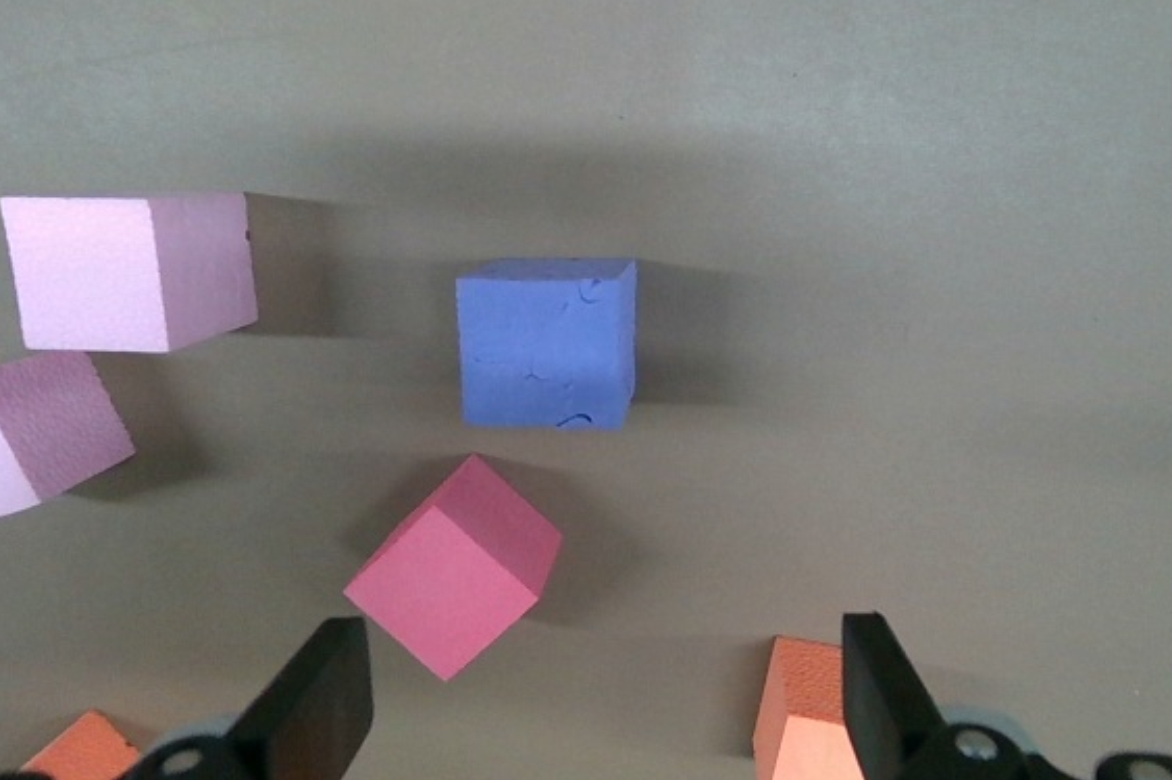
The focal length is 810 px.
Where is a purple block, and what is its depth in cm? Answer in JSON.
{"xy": [57, 429], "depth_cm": 35.1}
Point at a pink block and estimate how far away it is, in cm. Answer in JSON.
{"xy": [463, 568], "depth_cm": 32.9}
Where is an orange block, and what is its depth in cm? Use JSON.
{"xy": [810, 778], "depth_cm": 34.2}
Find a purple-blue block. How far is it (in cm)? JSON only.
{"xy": [546, 325], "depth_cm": 30.4}
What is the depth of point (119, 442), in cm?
38.2
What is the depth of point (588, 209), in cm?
35.2
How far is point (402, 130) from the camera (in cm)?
34.8
